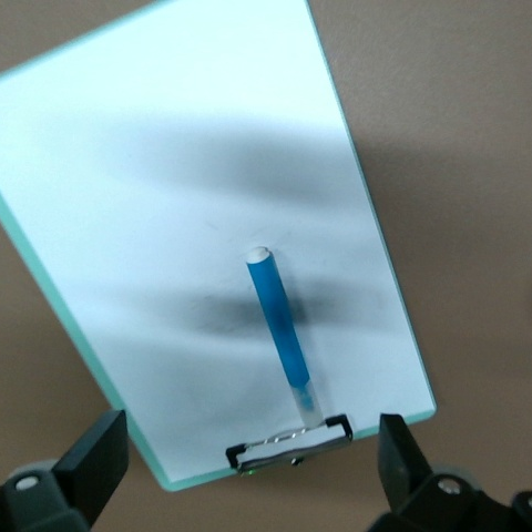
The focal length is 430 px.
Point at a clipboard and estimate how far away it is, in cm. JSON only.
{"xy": [175, 141], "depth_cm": 25.3}
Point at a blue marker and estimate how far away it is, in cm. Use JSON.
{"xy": [262, 263], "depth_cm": 26.3}
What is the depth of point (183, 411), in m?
0.315
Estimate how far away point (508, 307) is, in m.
0.284
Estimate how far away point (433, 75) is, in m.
0.240
